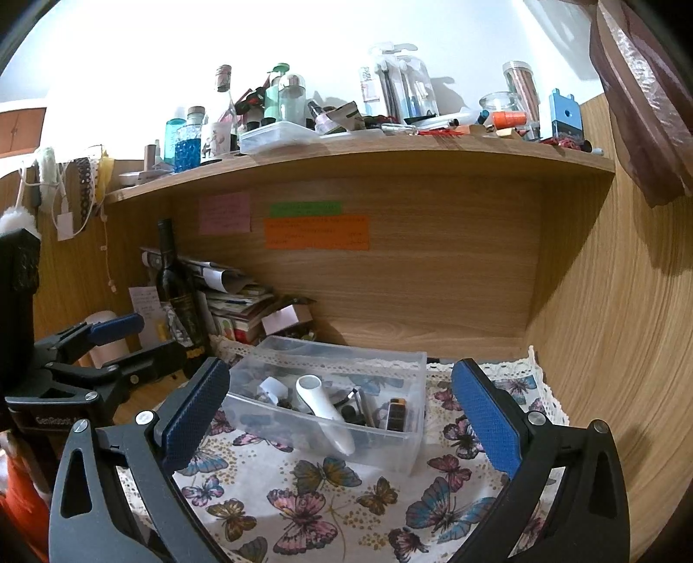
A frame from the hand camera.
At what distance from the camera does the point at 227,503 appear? Depth: 8 inches.
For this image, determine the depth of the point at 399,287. 19 inches, roughly.
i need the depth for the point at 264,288 Close to 21 inches.
